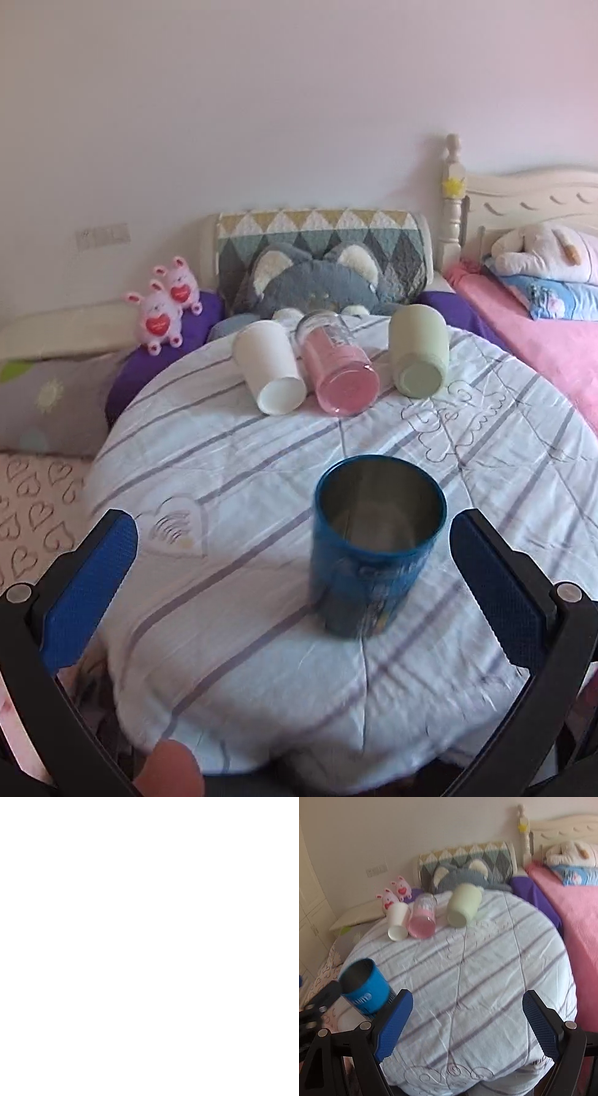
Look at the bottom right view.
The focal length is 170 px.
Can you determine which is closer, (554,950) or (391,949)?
(554,950)

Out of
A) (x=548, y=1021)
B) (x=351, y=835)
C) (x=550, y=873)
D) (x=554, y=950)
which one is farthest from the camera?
(x=351, y=835)

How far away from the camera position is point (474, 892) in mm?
403

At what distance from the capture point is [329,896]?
1.68 meters

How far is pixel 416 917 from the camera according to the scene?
1.228 ft

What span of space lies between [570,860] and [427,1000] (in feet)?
3.88

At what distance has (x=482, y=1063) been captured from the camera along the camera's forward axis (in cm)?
17.1

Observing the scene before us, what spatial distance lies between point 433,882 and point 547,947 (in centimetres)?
96.2

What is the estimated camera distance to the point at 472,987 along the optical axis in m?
0.26

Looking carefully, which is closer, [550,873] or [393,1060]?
[393,1060]

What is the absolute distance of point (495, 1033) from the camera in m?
0.19

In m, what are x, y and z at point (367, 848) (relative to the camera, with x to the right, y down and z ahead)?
(-0.803, -0.927, 1.242)

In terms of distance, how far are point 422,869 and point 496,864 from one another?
0.54 meters

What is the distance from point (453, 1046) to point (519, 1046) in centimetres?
8.8

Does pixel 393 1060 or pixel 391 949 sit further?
pixel 391 949

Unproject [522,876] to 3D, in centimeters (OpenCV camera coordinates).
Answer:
(48.1, -47.0, 94.9)

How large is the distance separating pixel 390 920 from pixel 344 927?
1.29m

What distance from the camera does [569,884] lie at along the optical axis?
75.4 centimetres

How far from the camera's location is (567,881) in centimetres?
75.4

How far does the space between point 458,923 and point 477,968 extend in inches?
5.50

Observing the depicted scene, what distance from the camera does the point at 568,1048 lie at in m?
0.05

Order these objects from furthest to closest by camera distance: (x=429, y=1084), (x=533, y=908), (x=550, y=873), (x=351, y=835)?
(x=351, y=835)
(x=550, y=873)
(x=533, y=908)
(x=429, y=1084)

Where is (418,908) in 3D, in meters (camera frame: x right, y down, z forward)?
(-0.074, -0.091, 0.395)
